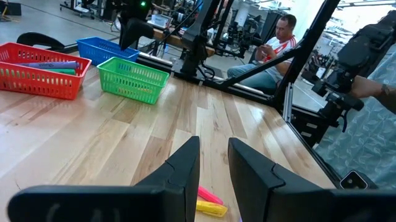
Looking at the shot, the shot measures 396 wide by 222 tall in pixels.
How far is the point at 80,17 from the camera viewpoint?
3.675 metres

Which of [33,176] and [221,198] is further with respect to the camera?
[221,198]

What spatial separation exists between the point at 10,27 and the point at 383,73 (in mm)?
3476

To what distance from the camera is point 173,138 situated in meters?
0.394

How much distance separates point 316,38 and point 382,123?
1.076 meters

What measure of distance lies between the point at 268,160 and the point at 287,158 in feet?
1.419

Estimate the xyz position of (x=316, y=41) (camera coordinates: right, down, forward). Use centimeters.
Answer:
(39.2, -24.2, 66.6)

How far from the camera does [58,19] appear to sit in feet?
10.880

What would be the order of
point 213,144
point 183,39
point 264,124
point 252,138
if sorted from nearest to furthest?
1. point 213,144
2. point 252,138
3. point 264,124
4. point 183,39

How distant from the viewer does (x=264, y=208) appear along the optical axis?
0.064 meters

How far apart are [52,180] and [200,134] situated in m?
0.270

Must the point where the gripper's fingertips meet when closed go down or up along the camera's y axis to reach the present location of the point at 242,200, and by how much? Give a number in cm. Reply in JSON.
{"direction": "down", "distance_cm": 1.7}

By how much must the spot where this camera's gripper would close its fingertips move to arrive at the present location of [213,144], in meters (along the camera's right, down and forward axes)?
(0.020, 0.046, 0.309)

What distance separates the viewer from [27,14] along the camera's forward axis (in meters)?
2.974

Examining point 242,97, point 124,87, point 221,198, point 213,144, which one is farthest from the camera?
point 242,97

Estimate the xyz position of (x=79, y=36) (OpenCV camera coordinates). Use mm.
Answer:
(-1710, -1095, 2816)

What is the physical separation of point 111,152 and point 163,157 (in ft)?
0.268

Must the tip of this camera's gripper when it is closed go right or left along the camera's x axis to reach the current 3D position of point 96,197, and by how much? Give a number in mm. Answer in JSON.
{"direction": "left", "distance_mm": 28}

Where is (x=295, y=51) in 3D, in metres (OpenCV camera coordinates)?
(0.334, -0.215, 0.689)

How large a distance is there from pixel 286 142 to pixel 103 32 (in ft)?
12.335

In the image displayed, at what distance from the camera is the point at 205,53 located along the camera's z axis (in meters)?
0.704

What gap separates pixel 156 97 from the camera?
474mm

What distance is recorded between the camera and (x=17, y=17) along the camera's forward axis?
2.719 m

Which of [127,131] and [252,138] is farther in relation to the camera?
[252,138]

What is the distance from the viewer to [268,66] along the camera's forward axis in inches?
28.86

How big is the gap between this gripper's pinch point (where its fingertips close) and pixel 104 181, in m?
0.214

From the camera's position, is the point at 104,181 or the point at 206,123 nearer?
the point at 104,181
